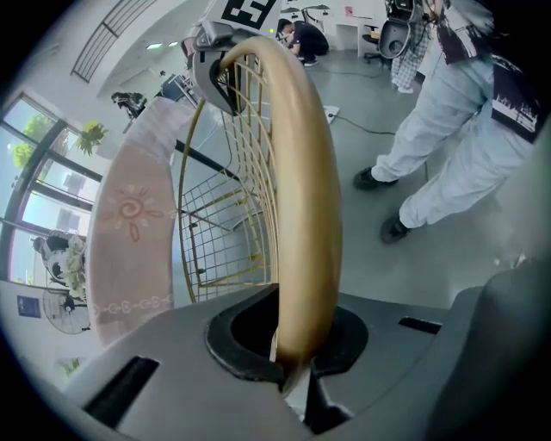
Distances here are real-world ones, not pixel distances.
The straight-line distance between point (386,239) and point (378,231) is 71 millimetres.
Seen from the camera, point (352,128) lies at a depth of 866 millimetres.
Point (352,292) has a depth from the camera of 638 millimetres.
